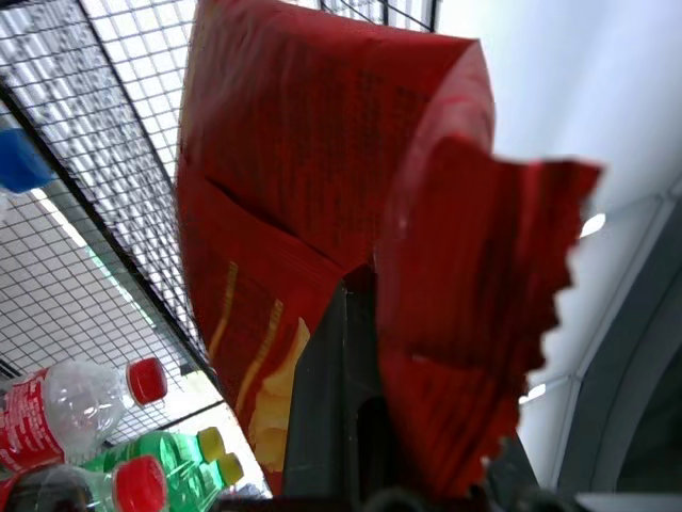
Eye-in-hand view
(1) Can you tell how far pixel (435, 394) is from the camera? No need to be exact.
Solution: 7 cm.
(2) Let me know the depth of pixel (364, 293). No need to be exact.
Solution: 9 cm.
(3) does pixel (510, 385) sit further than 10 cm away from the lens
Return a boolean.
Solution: False
